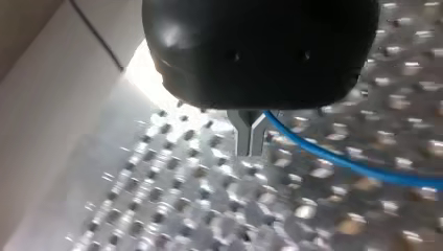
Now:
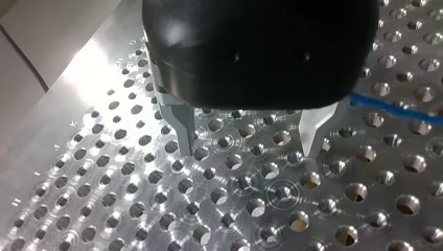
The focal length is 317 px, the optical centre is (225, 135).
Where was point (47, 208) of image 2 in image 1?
[139, 182]
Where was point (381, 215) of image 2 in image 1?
out of view
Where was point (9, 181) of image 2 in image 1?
[99, 156]
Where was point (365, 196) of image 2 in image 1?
out of view
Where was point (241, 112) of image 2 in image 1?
hidden
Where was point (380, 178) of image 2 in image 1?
out of view
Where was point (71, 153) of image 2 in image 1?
[156, 128]
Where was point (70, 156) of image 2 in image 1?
[155, 131]
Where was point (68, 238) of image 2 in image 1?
[163, 211]
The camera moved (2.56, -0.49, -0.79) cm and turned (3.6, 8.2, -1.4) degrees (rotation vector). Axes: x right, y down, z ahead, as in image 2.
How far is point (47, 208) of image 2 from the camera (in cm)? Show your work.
In image 1: (139, 182)
Lens distortion: small
Corrected for the turn = (139, 182) rotated by (-3.6, -8.2, 1.4) degrees = (85, 203)
Parallax in x = 85 - 47 = 38 px
Pixels from centre = 85 - 225 = -140 px
Depth = (focal length · move right - pixels from centre · move ahead) / parallax = (317 · 2.56 - (-140) · (-0.79)) / 38 = (811.52 - 110.6) / 38 = 700.92 / 38 = 18.4 cm
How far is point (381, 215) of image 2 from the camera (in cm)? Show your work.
In image 1: out of view, so can't triangulate
Depth ≈ 13.4 cm
